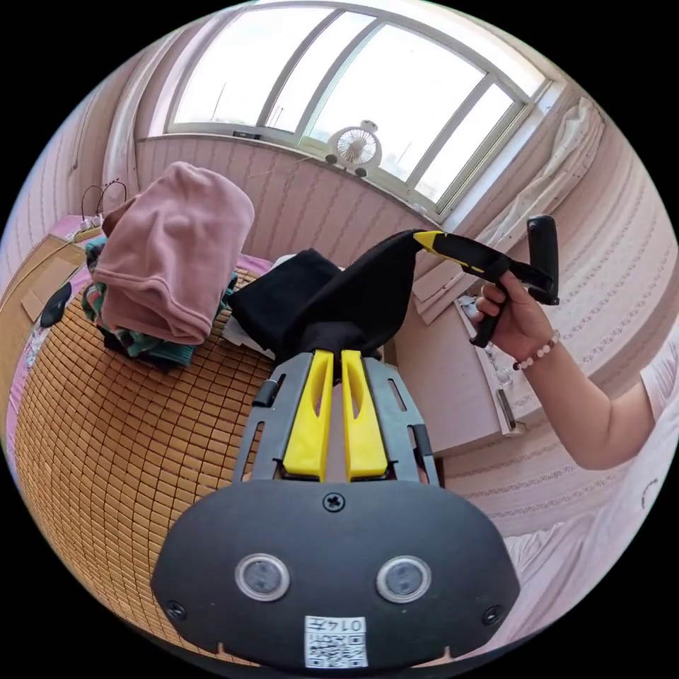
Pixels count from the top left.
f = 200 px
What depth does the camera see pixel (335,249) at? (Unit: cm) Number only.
110.1
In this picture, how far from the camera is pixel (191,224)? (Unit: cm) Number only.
21.8
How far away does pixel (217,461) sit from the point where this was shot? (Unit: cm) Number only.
26.2
